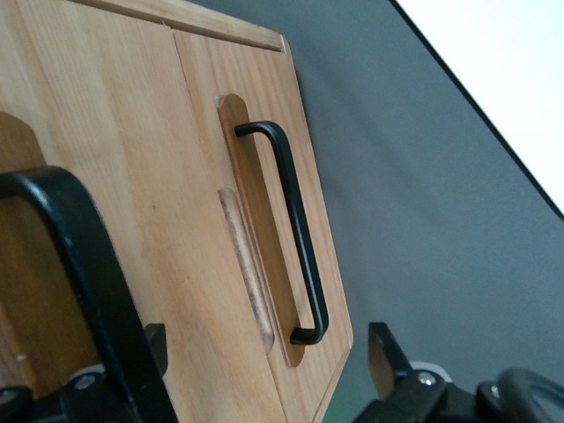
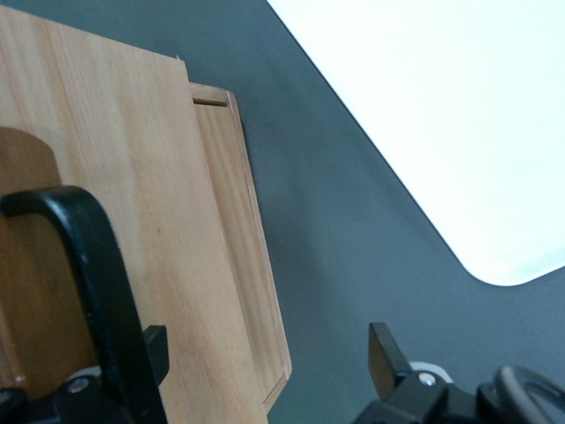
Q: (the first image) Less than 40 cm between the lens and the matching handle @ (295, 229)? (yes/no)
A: yes
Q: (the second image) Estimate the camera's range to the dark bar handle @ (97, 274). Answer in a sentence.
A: As far as I can tell, the dark bar handle @ (97, 274) is 9.5 cm from the camera.
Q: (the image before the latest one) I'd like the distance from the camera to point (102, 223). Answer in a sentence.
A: The depth of point (102, 223) is 10.1 cm.
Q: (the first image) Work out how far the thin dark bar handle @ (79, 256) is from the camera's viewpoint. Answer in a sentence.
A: From the lens, the thin dark bar handle @ (79, 256) is about 9.3 cm away.
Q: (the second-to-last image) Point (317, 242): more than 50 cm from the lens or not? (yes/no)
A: no
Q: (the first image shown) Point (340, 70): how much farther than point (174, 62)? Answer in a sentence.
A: Along the optical axis, point (340, 70) is offset behind point (174, 62) by 12.7 cm.
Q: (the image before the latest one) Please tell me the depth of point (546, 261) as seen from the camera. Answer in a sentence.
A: Seen from the camera, point (546, 261) lies at a depth of 28.8 cm.
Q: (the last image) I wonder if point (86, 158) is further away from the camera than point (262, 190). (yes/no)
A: no
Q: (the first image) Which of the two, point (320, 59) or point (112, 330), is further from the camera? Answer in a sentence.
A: Looking at point (320, 59) and point (112, 330), the one further back is point (320, 59).
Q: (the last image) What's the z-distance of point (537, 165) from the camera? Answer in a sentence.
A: From where the picture was taken, point (537, 165) is about 26.8 cm away.
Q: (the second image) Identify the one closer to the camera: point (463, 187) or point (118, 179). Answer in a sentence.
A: Of point (118, 179) and point (463, 187), the one nearer the lens is point (118, 179).
